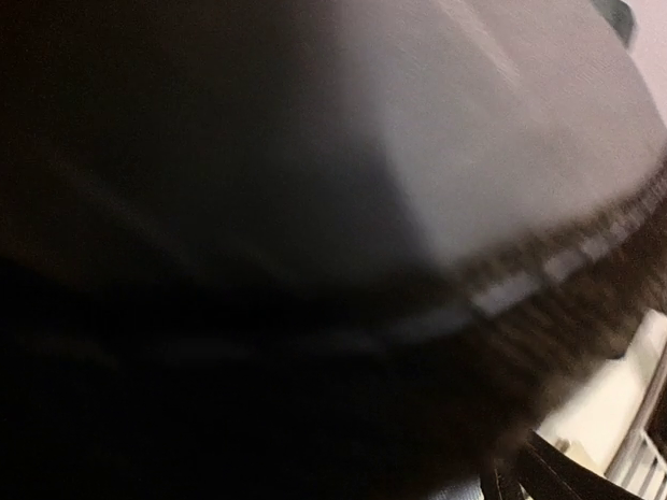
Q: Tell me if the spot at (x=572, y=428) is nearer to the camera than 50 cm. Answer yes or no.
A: Yes
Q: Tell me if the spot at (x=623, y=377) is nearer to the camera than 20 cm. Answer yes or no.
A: No
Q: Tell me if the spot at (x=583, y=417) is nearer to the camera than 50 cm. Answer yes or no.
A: Yes
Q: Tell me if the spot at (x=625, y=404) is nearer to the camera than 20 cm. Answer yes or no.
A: No
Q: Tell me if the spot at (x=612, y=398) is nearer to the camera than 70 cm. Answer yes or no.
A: Yes
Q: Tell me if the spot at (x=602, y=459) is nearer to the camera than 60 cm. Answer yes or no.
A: Yes
